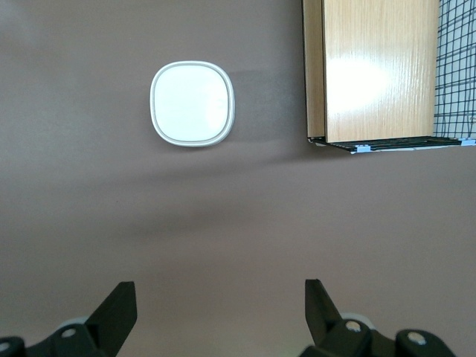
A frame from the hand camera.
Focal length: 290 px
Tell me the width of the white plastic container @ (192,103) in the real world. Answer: 12.9 centimetres
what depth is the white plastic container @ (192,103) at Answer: 44.5 centimetres
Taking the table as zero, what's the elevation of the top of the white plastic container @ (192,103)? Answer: 14.0 centimetres
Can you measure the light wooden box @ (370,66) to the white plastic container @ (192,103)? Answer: 26.6 centimetres
